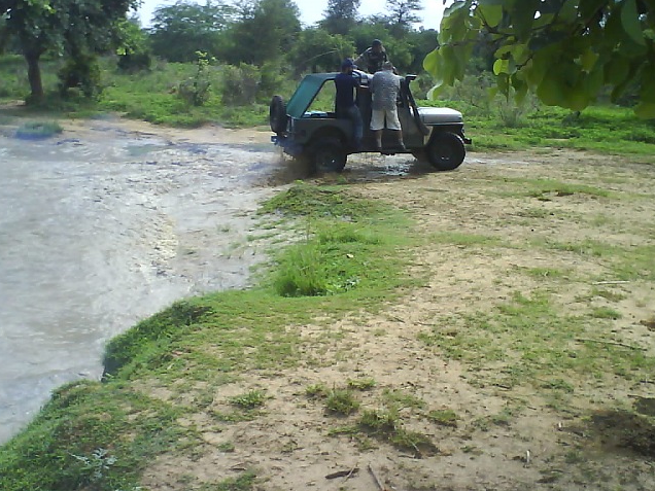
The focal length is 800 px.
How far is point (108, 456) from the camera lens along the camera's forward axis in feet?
12.5

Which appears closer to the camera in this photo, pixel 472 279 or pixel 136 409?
pixel 136 409

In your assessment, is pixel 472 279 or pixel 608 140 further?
pixel 608 140

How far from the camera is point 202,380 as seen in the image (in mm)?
4660

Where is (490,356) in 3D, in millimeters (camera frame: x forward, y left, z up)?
(4973, -1008, -686)

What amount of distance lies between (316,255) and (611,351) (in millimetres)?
3112

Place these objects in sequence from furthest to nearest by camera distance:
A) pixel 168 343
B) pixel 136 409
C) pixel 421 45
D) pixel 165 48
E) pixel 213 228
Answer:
pixel 165 48
pixel 421 45
pixel 213 228
pixel 168 343
pixel 136 409

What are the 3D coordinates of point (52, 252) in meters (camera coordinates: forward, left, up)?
(8.90, 3.04, -0.08)

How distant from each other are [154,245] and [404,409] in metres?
5.46

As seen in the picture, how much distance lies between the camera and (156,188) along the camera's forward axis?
1228 centimetres

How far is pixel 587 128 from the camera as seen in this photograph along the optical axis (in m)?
18.4

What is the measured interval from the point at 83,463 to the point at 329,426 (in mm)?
1187

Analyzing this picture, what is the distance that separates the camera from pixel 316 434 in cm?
402

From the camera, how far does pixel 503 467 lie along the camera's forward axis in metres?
3.69

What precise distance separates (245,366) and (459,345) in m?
1.39

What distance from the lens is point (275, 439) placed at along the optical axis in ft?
13.1

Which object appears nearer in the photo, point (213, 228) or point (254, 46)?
point (213, 228)

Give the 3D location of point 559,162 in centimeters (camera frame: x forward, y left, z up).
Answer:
(1410, -410, 147)

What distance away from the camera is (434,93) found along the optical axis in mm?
2815

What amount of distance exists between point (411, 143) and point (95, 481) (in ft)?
32.1

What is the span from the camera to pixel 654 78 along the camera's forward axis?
7.28 ft

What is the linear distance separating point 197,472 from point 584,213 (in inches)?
274

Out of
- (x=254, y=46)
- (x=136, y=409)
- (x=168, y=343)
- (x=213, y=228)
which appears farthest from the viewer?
(x=254, y=46)
